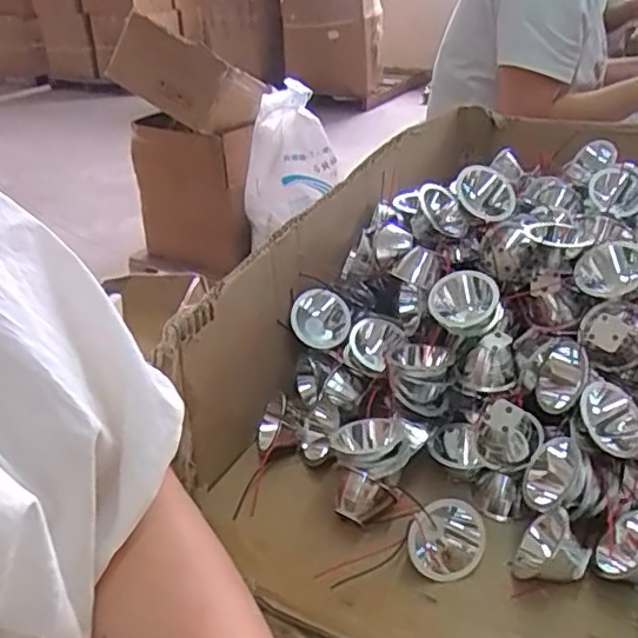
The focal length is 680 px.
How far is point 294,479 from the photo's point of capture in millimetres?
425

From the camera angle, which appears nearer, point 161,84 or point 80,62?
point 161,84

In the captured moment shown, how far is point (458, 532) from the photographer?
36.1 cm

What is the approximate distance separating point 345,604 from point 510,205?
0.26 meters

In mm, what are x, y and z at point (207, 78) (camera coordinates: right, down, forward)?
(-203, -439, 1237)

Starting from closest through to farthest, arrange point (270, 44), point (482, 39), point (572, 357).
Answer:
point (572, 357) → point (482, 39) → point (270, 44)

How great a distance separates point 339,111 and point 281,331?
2.03 m

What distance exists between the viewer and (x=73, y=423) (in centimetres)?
23.5

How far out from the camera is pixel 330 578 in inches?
14.00

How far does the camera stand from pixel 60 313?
0.882 feet

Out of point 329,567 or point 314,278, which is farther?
point 314,278

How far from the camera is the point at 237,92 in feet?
4.26

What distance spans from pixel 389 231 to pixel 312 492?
18.2 cm

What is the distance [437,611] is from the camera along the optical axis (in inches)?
13.75

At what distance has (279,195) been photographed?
1.48 metres

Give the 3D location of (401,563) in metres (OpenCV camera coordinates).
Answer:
(0.045, 0.132, 0.366)

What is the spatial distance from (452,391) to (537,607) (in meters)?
0.14

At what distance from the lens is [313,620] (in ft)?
1.14

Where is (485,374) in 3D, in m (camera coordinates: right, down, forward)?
(0.104, 0.035, 0.422)

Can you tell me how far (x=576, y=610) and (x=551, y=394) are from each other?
0.11 metres

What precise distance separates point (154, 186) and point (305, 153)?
360mm

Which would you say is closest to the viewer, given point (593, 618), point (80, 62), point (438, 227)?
point (593, 618)

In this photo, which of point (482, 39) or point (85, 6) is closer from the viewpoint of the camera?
point (482, 39)
